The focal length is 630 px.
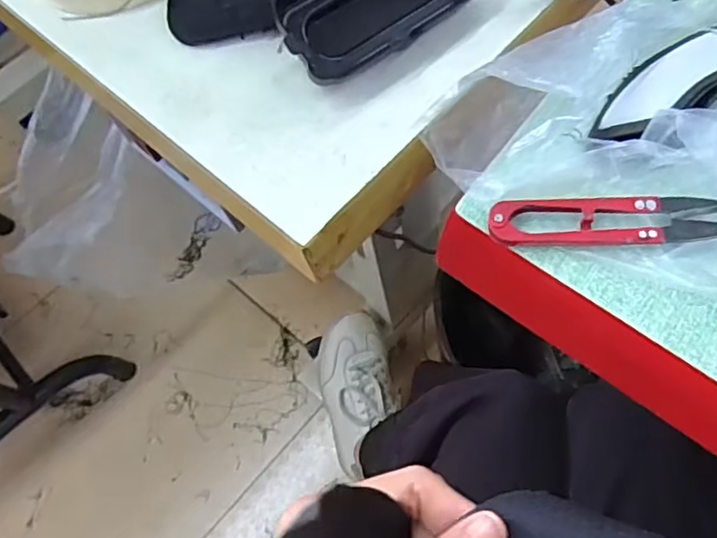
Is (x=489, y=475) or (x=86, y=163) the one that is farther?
(x=86, y=163)

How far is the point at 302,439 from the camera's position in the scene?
1008 millimetres

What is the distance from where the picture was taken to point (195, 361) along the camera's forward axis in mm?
1105

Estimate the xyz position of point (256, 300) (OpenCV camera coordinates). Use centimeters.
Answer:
(-16.7, 5.3, 111.5)

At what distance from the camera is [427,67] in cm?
32.3

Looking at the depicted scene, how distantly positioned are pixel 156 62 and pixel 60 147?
370mm

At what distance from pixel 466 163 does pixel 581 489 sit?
25.7 centimetres

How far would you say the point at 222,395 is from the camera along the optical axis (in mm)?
1083

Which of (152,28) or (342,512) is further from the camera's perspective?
(152,28)

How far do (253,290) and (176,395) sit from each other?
0.208 m

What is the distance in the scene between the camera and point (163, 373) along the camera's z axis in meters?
1.106

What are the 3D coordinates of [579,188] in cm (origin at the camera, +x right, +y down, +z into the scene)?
(10.8, -3.9, 29.0)

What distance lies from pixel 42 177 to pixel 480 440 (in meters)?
0.510

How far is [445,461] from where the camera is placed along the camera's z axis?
48.5cm

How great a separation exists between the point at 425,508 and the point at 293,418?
0.823 meters

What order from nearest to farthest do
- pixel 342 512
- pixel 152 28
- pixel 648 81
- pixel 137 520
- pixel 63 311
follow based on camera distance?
1. pixel 342 512
2. pixel 648 81
3. pixel 152 28
4. pixel 137 520
5. pixel 63 311

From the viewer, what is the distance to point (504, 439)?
475mm

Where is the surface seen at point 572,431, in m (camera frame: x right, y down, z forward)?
(0.161, 0.121, 0.453)

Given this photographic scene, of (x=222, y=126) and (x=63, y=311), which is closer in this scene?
(x=222, y=126)

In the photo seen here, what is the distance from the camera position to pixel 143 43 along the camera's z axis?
34.9cm

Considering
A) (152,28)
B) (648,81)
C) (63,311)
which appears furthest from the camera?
(63,311)

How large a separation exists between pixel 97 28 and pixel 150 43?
0.031 meters

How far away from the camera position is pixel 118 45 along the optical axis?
349mm
